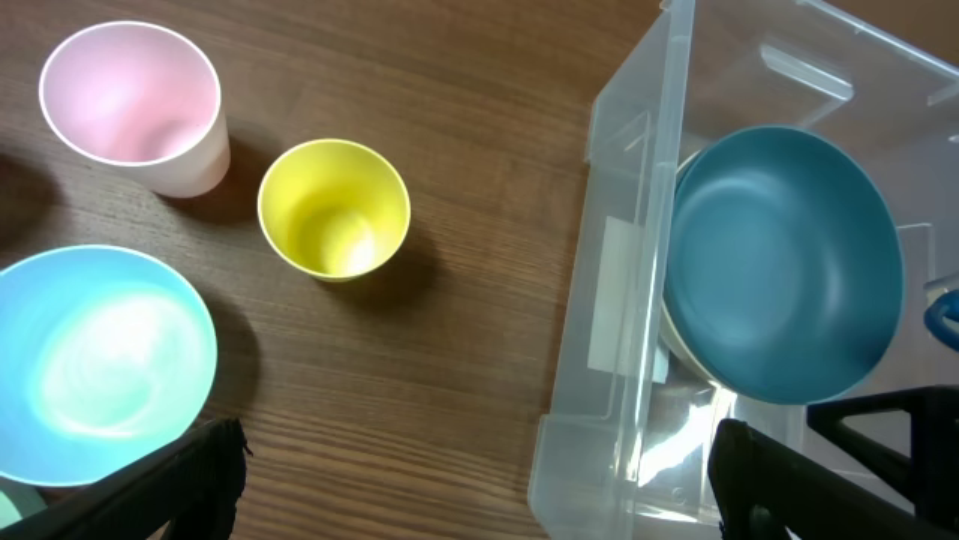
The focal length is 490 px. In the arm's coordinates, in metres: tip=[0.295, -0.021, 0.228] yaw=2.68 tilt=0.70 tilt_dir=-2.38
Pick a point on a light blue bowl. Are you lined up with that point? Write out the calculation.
Light blue bowl: at (108, 339)
Where the gripper would land if lowered straight down: (378, 391)
Offset right in the picture: about -0.158 m
Offset up in the picture: about 0.030 m
Picture right, in the arm's axes = (cos(yaw), sin(yaw)) = (cos(2.68), sin(2.68)) = (-0.895, 0.445)
Picture up, in the arm's axes = (-sin(yaw), cos(yaw)) = (-0.445, -0.895)
Move = offset right * picture right + offset up * picture up = -0.158 * (-0.895, 0.445) + 0.030 * (-0.445, -0.895) = (0.128, -0.097) m
Goal = tip + move = (0.295, -0.021) + (0.128, -0.097) = (0.423, -0.118) m
Distance to move = sqrt(0.128^2 + (-0.097)^2) = 0.161 m
Lined up (within 0.02 m)? 0.161 >= 0.02, so no
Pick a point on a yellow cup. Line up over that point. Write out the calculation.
Yellow cup: at (334, 197)
Where the gripper would land if lowered straight down: (378, 391)
Offset right in the picture: about -0.036 m
Offset up in the picture: about 0.123 m
Picture right, in the arm's axes = (cos(yaw), sin(yaw)) = (cos(2.68), sin(2.68)) = (-0.895, 0.445)
Picture up, in the arm's axes = (-sin(yaw), cos(yaw)) = (-0.445, -0.895)
Move = offset right * picture right + offset up * picture up = -0.036 * (-0.895, 0.445) + 0.123 * (-0.445, -0.895) = (-0.023, -0.126) m
Goal = tip + move = (0.295, -0.021) + (-0.023, -0.126) = (0.272, -0.147) m
Distance to move = sqrt((-0.023)^2 + (-0.126)^2) = 0.128 m
Lined up before the move (within 0.02 m)? 0.128 >= 0.02, so no
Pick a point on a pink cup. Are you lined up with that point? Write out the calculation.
Pink cup: at (131, 107)
Where the gripper would land if lowered straight down: (378, 391)
Offset right in the picture: about -0.154 m
Offset up in the picture: about 0.164 m
Picture right, in the arm's axes = (cos(yaw), sin(yaw)) = (cos(2.68), sin(2.68)) = (-0.895, 0.445)
Picture up, in the arm's axes = (-sin(yaw), cos(yaw)) = (-0.445, -0.895)
Move = offset right * picture right + offset up * picture up = -0.154 * (-0.895, 0.445) + 0.164 * (-0.445, -0.895) = (0.065, -0.215) m
Goal = tip + move = (0.295, -0.021) + (0.065, -0.215) = (0.360, -0.236) m
Distance to move = sqrt(0.065^2 + (-0.215)^2) = 0.225 m
Lined up (within 0.02 m)? 0.225 >= 0.02, so no
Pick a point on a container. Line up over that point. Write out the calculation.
Container: at (737, 65)
Where the gripper would land if lowered straight down: (378, 391)
Offset right in the picture: about 0.224 m
Offset up in the picture: about 0.220 m
Picture right, in the arm's axes = (cos(yaw), sin(yaw)) = (cos(2.68), sin(2.68)) = (-0.895, 0.445)
Picture up, in the arm's axes = (-sin(yaw), cos(yaw)) = (-0.445, -0.895)
Move = offset right * picture right + offset up * picture up = 0.224 * (-0.895, 0.445) + 0.220 * (-0.445, -0.895) = (-0.298, -0.097) m
Goal = tip + move = (0.295, -0.021) + (-0.298, -0.097) = (-0.003, -0.118) m
Distance to move = sqrt((-0.298)^2 + (-0.097)^2) = 0.313 m
Lined up before the move (within 0.02 m)? 0.313 >= 0.02, so no
